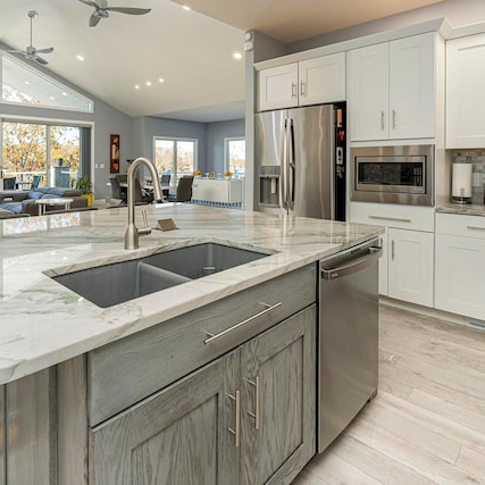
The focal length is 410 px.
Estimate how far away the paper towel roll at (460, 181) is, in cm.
328.3
